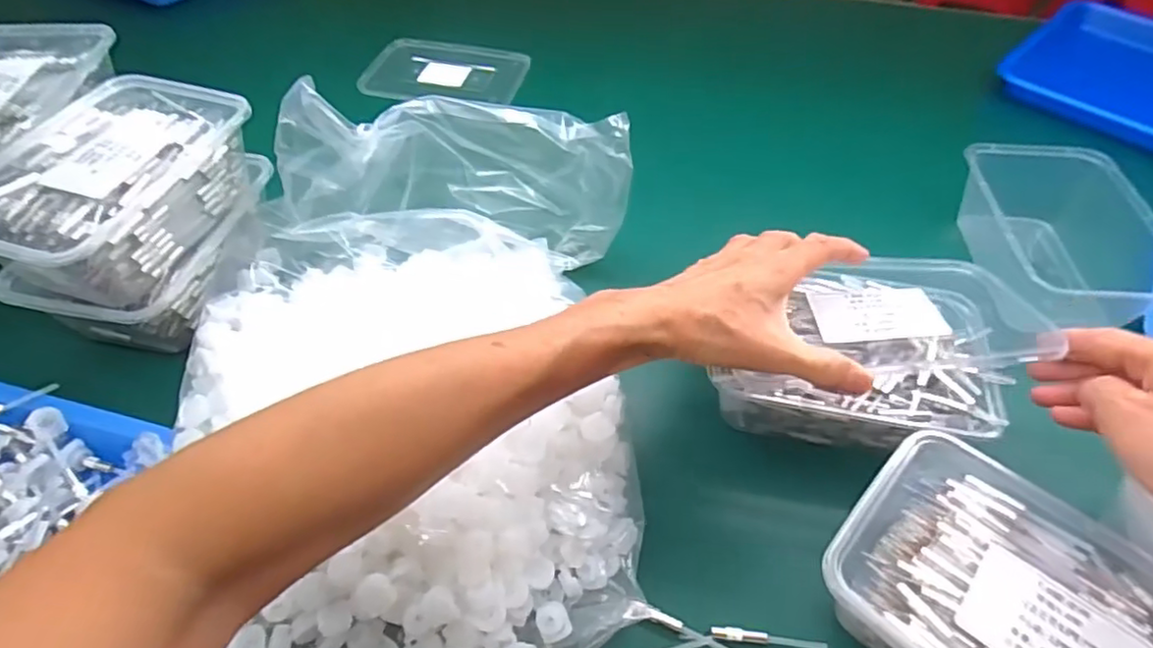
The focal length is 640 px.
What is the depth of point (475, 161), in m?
0.440
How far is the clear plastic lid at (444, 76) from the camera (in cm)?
70.5
